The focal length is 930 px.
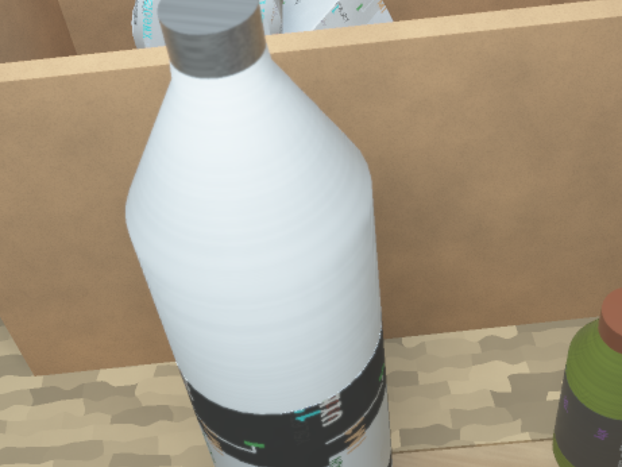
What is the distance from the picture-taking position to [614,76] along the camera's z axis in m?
0.43

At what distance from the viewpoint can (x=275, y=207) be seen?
296mm

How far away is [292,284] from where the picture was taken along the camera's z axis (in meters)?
0.31

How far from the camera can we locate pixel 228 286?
0.996 feet

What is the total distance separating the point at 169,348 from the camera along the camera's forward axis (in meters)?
0.56

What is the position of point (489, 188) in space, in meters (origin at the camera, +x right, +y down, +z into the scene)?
(0.092, -0.023, 0.476)

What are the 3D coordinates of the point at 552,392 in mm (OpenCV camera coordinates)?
(139, 91, 530)

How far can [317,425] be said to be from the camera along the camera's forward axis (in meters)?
0.37

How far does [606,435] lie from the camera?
0.45m

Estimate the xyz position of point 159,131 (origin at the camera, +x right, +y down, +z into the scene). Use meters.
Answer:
(-0.048, -0.033, 0.302)

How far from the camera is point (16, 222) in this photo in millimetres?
477

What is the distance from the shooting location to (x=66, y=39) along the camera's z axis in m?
0.68
